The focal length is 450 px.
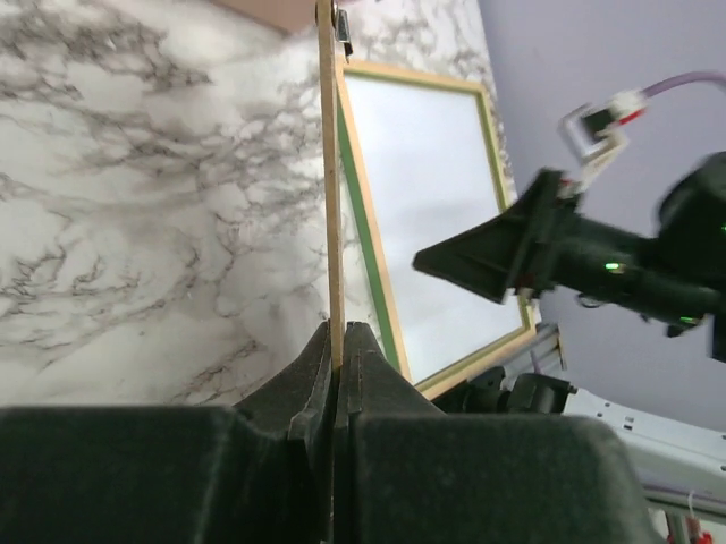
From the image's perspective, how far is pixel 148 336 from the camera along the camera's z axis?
1.215 feet

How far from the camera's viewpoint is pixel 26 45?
0.337 m

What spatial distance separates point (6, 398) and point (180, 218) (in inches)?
7.35

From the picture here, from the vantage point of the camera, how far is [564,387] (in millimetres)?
527

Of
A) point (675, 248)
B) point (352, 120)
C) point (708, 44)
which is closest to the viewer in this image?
point (675, 248)

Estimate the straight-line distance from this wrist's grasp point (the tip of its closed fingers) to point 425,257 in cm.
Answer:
21.4

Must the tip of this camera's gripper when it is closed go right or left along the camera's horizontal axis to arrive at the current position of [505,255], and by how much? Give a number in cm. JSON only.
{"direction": "right", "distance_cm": 10.9}

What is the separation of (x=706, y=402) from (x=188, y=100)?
83.8 cm

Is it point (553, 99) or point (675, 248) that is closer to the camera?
point (675, 248)

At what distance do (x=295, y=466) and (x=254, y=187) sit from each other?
43.5cm

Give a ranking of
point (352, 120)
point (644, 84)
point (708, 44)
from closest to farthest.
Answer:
point (352, 120), point (708, 44), point (644, 84)

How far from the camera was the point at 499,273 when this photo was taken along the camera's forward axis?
0.330 metres

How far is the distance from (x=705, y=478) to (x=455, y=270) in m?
0.359

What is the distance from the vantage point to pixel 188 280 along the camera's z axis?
15.70 inches

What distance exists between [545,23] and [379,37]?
13.25 inches

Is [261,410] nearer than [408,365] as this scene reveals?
Yes

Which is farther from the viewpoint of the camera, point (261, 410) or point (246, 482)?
point (261, 410)

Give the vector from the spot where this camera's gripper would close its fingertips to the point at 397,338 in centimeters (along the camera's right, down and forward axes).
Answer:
(4.6, 5.7, 40.4)

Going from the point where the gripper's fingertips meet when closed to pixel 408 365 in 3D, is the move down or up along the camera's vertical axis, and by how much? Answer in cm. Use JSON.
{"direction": "down", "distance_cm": 9.2}

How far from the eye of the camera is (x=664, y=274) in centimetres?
30.8

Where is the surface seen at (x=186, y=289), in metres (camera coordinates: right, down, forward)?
(-0.161, 0.011, 0.396)

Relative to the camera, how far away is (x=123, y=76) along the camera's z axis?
380mm

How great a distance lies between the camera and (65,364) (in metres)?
0.330

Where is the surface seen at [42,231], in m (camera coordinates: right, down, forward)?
(-0.243, -0.034, 0.330)

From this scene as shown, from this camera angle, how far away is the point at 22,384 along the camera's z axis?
31.2 cm

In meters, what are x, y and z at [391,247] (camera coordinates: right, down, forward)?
(0.034, -0.039, 0.580)

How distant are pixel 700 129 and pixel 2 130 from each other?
814 mm
